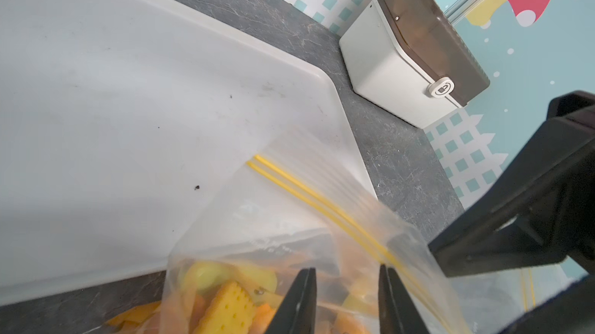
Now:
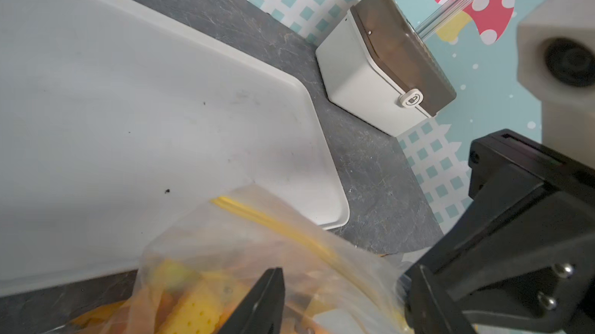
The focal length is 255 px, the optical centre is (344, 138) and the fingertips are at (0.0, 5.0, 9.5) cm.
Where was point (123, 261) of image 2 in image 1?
[155, 260]
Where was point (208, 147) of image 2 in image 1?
[235, 142]
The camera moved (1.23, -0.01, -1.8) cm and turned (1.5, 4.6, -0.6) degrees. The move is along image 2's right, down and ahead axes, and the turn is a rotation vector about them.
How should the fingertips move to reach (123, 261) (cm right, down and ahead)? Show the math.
Match in image 1: (155, 260)
Lens distortion: small
Corrected for the turn = (155, 260) rotated by (-1.5, -4.6, 0.6) degrees = (117, 275)
Shift in y = 275 − 261 = 14 px
Pixels from centre = 275 − 138 = 137 px
Depth = (focal length × move down − pixels from centre × move ahead) ÷ shift = (255 × (-0.01) − 137 × (-1.8)) ÷ 14 = (-2.55 − (-246.6)) ÷ 14 = 244.05 ÷ 14 = 17.4 cm
Right of the camera ≈ -15.1 cm
Down from the camera ≈ 7.9 cm
Offset = (right, down, depth) − fingertips = (-15.1, 7.9, 17.4) − (0.0, 5.0, 9.5) = (-15.1, 2.9, 7.9) cm
Between the fingers? no
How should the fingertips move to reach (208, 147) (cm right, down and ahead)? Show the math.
Match in image 1: (235, 142)
Lens distortion: small
Corrected for the turn = (235, 142) rotated by (-1.5, -4.6, 0.6) degrees = (210, 148)
Shift in x = 210 − 208 = 2 px, too small to triangulate
Depth by eye ≈ 27.4 cm
Right of the camera = (x − centre x) × depth ÷ focal length = (208 − 344) × 27.4 ÷ 255 = -14.6 cm
Down from the camera = (y − centre y) × depth ÷ focal length = (147 − 138) × 27.4 ÷ 255 = 1.0 cm
Offset = (right, down, depth) − fingertips = (-14.6, 1.0, 27.4) − (0.0, 5.0, 9.5) = (-14.6, -4.0, 17.9) cm
Between the fingers? no
